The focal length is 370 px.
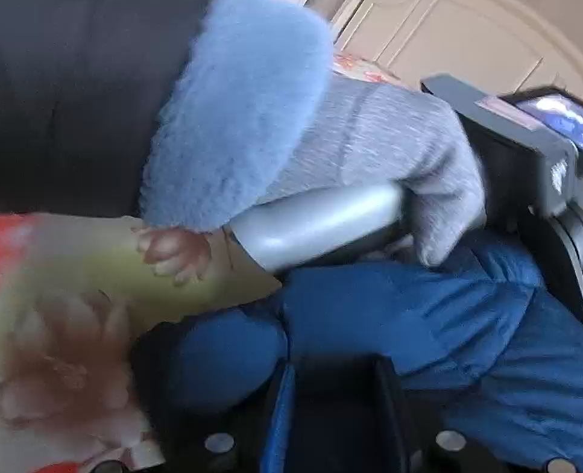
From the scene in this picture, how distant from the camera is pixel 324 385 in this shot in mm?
110

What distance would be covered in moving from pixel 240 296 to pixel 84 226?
0.310ft

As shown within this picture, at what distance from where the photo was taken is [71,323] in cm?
14.3

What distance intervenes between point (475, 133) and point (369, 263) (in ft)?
0.212

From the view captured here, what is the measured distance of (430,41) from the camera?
1266 millimetres

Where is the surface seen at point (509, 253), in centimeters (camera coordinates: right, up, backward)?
(9.1, -0.5, -13.8)

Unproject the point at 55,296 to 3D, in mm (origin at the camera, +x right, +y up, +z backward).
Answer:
(-110, -24, -146)

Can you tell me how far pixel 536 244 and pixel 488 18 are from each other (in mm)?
1371

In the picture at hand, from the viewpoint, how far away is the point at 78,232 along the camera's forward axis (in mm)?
177

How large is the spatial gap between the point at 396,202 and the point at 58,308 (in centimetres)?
15.2

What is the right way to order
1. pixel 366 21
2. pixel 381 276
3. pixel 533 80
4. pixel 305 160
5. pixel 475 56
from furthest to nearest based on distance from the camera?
pixel 366 21 → pixel 475 56 → pixel 533 80 → pixel 381 276 → pixel 305 160

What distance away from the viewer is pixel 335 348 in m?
0.114

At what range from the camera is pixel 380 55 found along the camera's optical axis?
1.462 m

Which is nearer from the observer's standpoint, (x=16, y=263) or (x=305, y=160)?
(x=305, y=160)

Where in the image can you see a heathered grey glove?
(376, 141)

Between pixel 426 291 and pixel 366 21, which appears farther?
pixel 366 21

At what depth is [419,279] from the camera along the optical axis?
0.131 m

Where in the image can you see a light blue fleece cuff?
[237, 105]

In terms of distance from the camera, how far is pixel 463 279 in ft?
0.432
